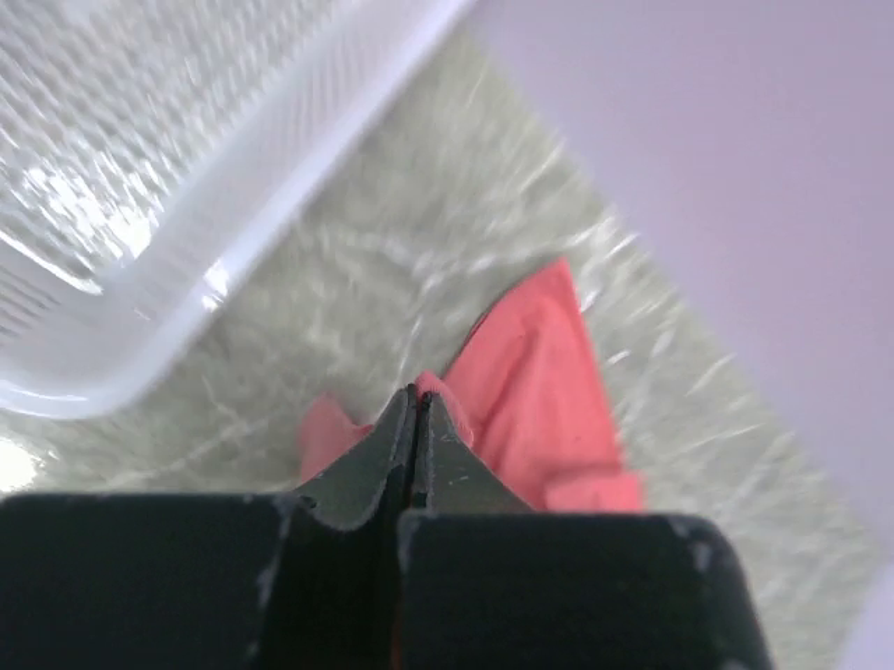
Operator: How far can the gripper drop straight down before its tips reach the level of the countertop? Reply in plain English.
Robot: The fingertips are 21cm off the countertop.
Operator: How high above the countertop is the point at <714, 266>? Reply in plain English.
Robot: Measured up from the countertop, the point at <714, 266> is at 5cm.
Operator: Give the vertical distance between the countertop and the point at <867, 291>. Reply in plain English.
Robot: Relative to the countertop, the height of the point at <867, 291> is 16cm.
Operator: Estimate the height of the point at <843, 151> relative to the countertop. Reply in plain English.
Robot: The point at <843, 151> is 18cm above the countertop.
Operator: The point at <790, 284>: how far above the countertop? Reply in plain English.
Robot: Measured up from the countertop, the point at <790, 284> is at 11cm.
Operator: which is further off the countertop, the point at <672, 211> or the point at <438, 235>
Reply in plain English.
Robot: The one that's higher is the point at <672, 211>.
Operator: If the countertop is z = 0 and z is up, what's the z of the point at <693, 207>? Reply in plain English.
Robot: Measured up from the countertop, the point at <693, 207> is at 7cm.
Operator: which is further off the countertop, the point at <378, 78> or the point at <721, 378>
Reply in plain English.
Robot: The one that's higher is the point at <378, 78>.
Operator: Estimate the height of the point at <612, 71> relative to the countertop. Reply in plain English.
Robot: Measured up from the countertop, the point at <612, 71> is at 8cm.
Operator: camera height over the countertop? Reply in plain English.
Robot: The lens's height over the countertop is 35cm.
